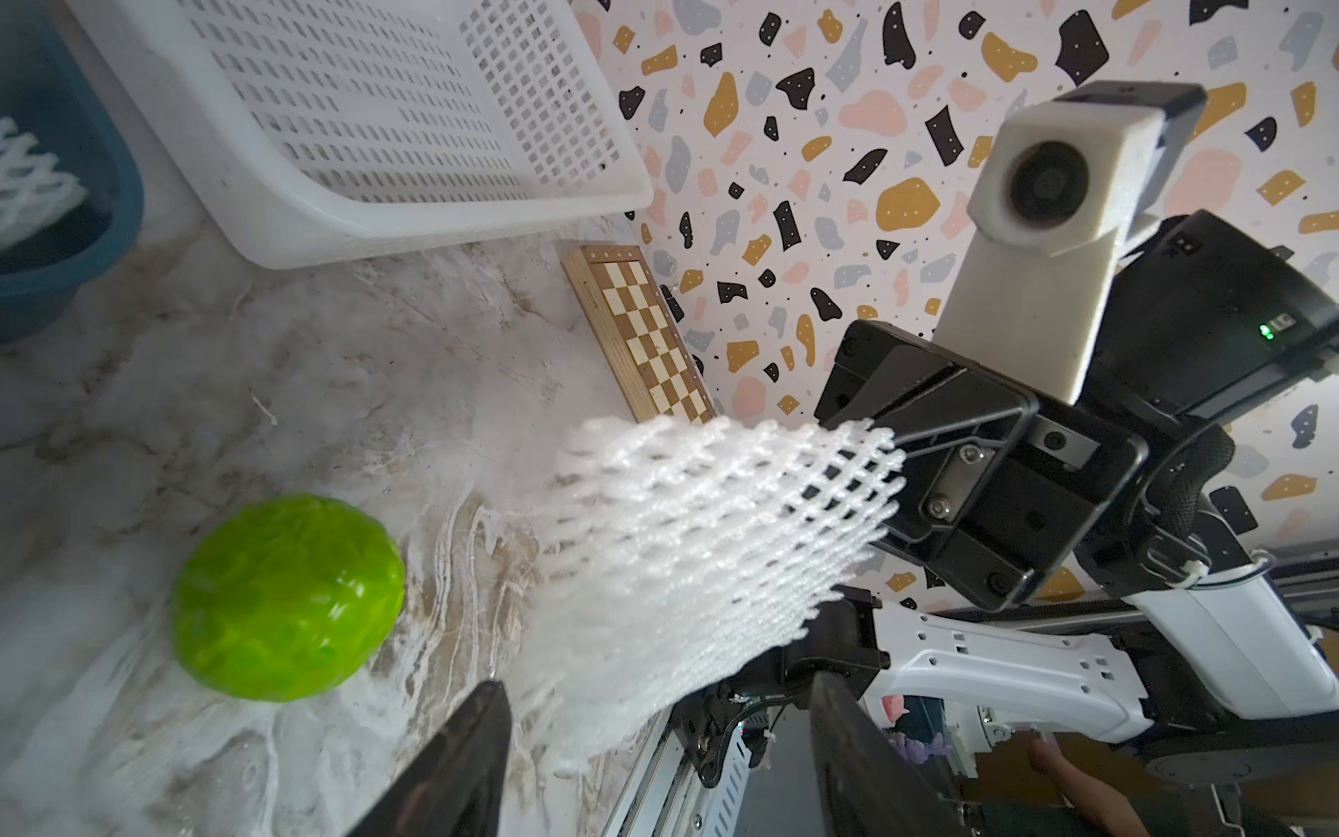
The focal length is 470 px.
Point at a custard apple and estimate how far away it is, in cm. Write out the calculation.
Location: (287, 598)
Edge pixels: (222, 524), (350, 677)
Size in pixels = sqrt((350 - 222)^2 + (677 - 524)^2) = 199 px
Real size: about 7.2 cm
Depth = focal length * real size / size in pixels = 470 * 7.2 / 199 = 17.0 cm
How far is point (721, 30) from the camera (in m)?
0.555
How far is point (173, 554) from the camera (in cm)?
18.8
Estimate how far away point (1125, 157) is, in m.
0.117
